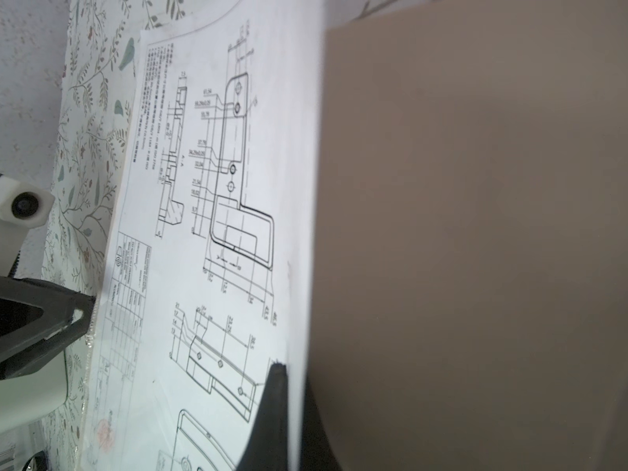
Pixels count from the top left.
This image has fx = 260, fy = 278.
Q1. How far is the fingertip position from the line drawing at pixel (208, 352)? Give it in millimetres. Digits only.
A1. 48

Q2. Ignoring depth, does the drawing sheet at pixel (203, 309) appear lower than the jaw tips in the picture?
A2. no

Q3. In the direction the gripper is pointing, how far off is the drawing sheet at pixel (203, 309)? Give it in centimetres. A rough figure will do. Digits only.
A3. 4

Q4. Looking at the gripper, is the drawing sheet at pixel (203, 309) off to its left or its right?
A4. left

